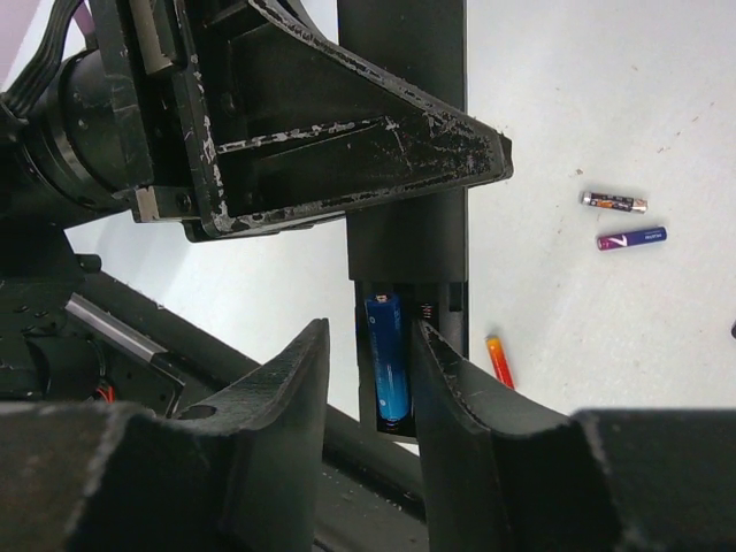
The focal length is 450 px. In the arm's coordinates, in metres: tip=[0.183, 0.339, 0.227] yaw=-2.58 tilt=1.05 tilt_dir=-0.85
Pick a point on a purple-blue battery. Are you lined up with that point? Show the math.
Purple-blue battery: pixel (656, 235)
Where the gripper would land if it went straight down: (369, 329)
Error right in the image ~ 0.148 m
Error up in the image ~ 0.068 m
Image right, in the arm's axes = (cos(yaw), sin(yaw)) = (cos(-2.58), sin(-2.58)) = (-0.846, -0.533)
Image up, in the arm's axes = (-sin(yaw), cos(yaw)) = (0.533, -0.846)
Move = error right * image right + error up * image up = 0.148 * (-0.846, -0.533) + 0.068 * (0.533, -0.846) = (-0.089, -0.136) m
Goal = tip + move = (0.183, 0.339) + (-0.089, -0.136) = (0.094, 0.203) m
Distance to move = sqrt((-0.089)**2 + (-0.136)**2) = 0.163 m
Lined up (within 0.02 m)? 0.163 >= 0.02, so no
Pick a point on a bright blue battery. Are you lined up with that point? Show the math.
Bright blue battery: pixel (382, 307)
Where the gripper would land if it went straight down: (369, 329)
Error right in the image ~ 0.007 m
Error up in the image ~ 0.006 m
Image right, in the arm's axes = (cos(yaw), sin(yaw)) = (cos(-2.58), sin(-2.58)) = (-0.846, -0.533)
Image up, in the arm's axes = (-sin(yaw), cos(yaw)) = (0.533, -0.846)
Move = error right * image right + error up * image up = 0.007 * (-0.846, -0.533) + 0.006 * (0.533, -0.846) = (-0.003, -0.009) m
Goal = tip + move = (0.183, 0.339) + (-0.003, -0.009) = (0.180, 0.330) m
Distance to move = sqrt((-0.003)**2 + (-0.009)**2) = 0.009 m
Lined up (within 0.02 m)? 0.009 < 0.02, so yes
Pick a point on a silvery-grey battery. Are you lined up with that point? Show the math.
Silvery-grey battery: pixel (596, 200)
Where the gripper would land if it went straight down: (369, 329)
Error right in the image ~ 0.111 m
Error up in the image ~ 0.096 m
Image right, in the arm's axes = (cos(yaw), sin(yaw)) = (cos(-2.58), sin(-2.58)) = (-0.846, -0.533)
Image up, in the arm's axes = (-sin(yaw), cos(yaw)) = (0.533, -0.846)
Move = error right * image right + error up * image up = 0.111 * (-0.846, -0.533) + 0.096 * (0.533, -0.846) = (-0.043, -0.140) m
Goal = tip + move = (0.183, 0.339) + (-0.043, -0.140) = (0.140, 0.199) m
Distance to move = sqrt((-0.043)**2 + (-0.140)**2) = 0.146 m
Lined up (within 0.02 m)? 0.146 >= 0.02, so no
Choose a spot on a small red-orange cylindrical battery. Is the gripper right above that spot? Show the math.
Small red-orange cylindrical battery: pixel (499, 367)
Where the gripper would land if it went straight down: (369, 329)
Error right in the image ~ 0.038 m
Error up in the image ~ -0.024 m
Image right, in the arm's axes = (cos(yaw), sin(yaw)) = (cos(-2.58), sin(-2.58)) = (-0.846, -0.533)
Image up, in the arm's axes = (-sin(yaw), cos(yaw)) = (0.533, -0.846)
Move = error right * image right + error up * image up = 0.038 * (-0.846, -0.533) + (-0.024) * (0.533, -0.846) = (-0.045, 0.000) m
Goal = tip + move = (0.183, 0.339) + (-0.045, 0.000) = (0.138, 0.339) m
Distance to move = sqrt((-0.045)**2 + 0.000**2) = 0.045 m
Lined up (within 0.02 m)? 0.045 >= 0.02, so no
